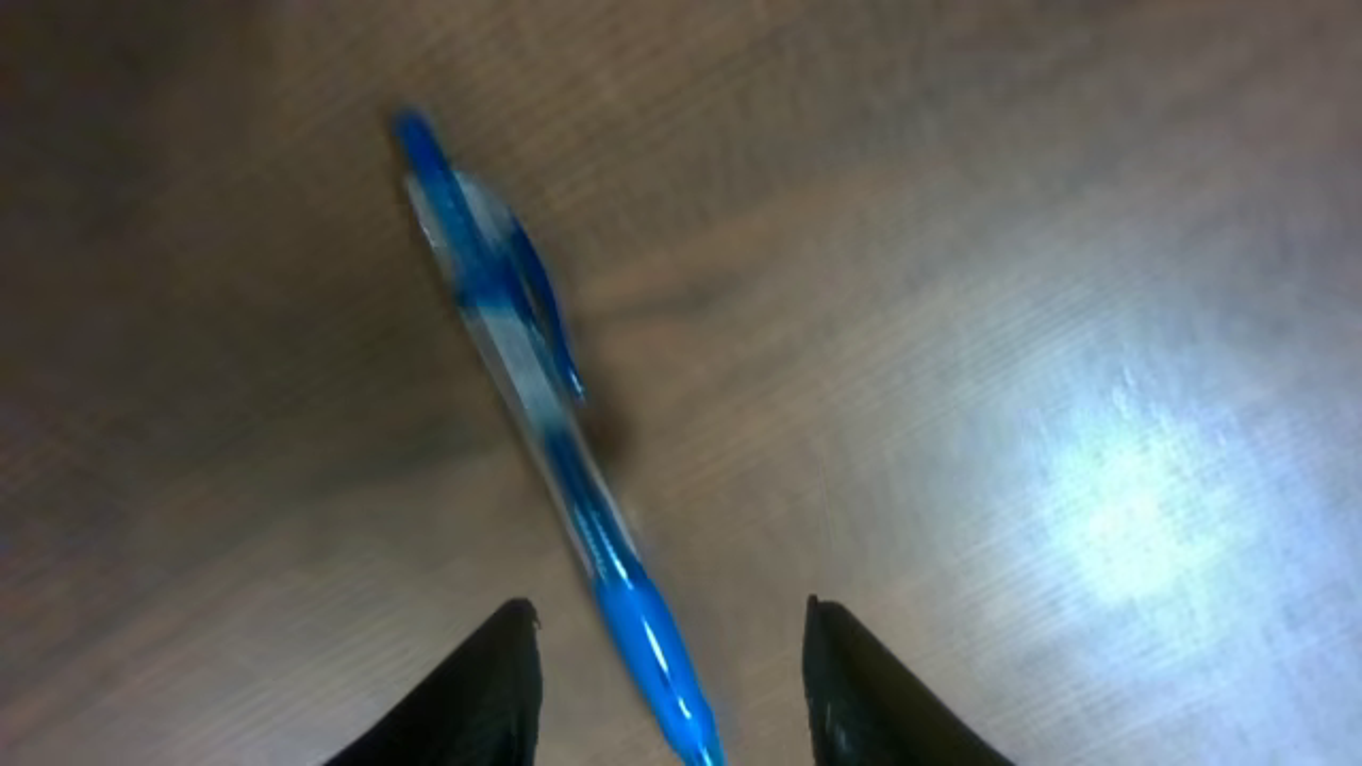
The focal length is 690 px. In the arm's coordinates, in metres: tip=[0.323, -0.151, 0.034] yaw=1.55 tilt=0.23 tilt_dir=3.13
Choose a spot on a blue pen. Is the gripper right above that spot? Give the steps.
Blue pen: at (479, 243)
Where the gripper would land: (676, 508)
Error right in the image: about -0.036 m
Error up in the image: about 0.052 m
Image right, in the arm's axes = (cos(yaw), sin(yaw)) = (cos(1.55), sin(1.55)) = (0.021, 1.000)
Image up, in the arm's axes = (-sin(yaw), cos(yaw)) = (-1.000, 0.021)
Move = error right * image right + error up * image up = -0.036 * (0.021, 1.000) + 0.052 * (-1.000, 0.021) = (-0.053, -0.035) m
Target = tip + move = (0.323, -0.151) + (-0.053, -0.035) = (0.270, -0.186) m
Distance to move = sqrt((-0.053)^2 + (-0.035)^2) = 0.064 m
Lined up (within 0.02 m)? 0.064 >= 0.02, so no
